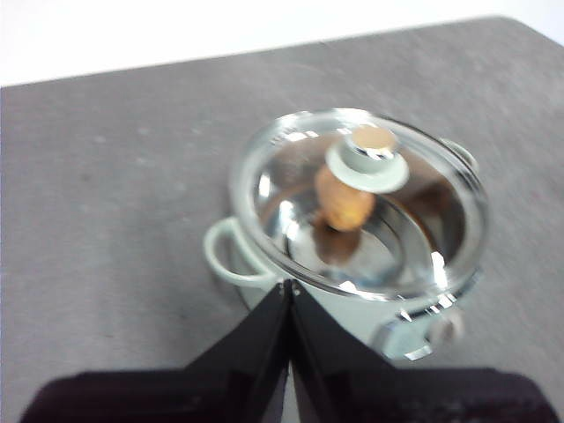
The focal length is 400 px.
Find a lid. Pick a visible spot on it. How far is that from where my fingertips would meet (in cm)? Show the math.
Where the fingertips would meet: pixel (288, 292), depth ≈ 13.3 cm
Lid: pixel (357, 172), depth ≈ 33.9 cm
Ahead = object depth - fingertip depth = 33.9 - 13.3 = 20.6 cm
Right of the fingertips ≈ 5.8 cm
Down from the fingertips ≈ -6.1 cm
Total distance = √(ahead² + right² + down²) = √(20.6² + 5.8² + (-6.1)²) = 22.3 cm
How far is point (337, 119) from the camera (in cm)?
44.5
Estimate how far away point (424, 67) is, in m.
0.81
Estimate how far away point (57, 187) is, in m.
0.54
